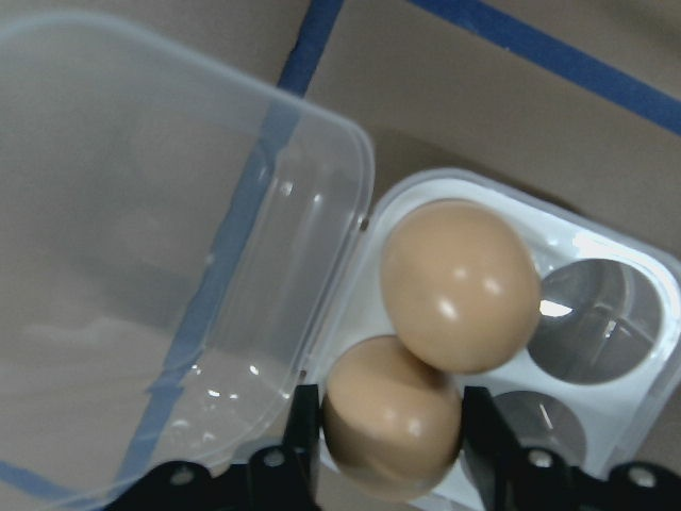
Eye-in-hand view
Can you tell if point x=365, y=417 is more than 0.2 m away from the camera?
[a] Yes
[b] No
[b]

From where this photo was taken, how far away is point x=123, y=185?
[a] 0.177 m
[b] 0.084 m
[a]

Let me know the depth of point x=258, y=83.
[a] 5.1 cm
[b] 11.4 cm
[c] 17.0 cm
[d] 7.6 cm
[c]

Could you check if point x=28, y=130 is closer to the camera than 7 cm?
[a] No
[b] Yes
[a]

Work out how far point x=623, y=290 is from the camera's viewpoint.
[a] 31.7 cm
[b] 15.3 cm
[b]

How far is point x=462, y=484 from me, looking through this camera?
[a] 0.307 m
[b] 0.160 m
[b]

